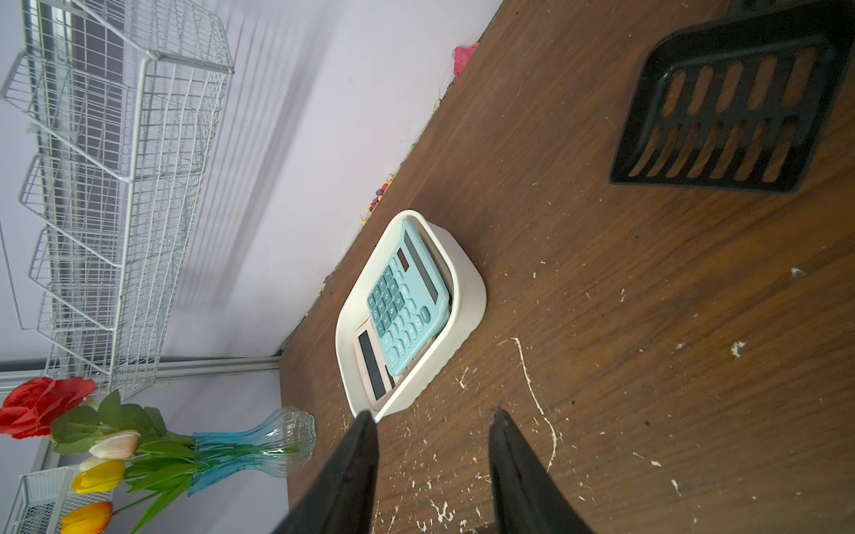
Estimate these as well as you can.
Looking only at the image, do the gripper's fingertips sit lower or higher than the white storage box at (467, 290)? lower
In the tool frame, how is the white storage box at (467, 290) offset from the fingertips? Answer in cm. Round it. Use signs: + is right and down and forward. (+4, +7, +19)
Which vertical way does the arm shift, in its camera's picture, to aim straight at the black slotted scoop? up
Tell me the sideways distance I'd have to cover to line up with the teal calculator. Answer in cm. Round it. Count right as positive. -3
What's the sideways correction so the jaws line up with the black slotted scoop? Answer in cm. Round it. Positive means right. +21
